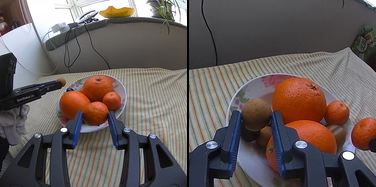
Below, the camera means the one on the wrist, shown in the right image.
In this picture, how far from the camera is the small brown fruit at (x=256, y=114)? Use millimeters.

117

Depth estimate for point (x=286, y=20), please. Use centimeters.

44.7

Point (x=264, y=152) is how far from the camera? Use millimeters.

169

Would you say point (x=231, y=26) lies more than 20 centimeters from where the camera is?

Yes.

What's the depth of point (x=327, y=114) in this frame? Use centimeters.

20.5

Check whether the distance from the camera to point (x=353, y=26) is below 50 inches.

Yes.

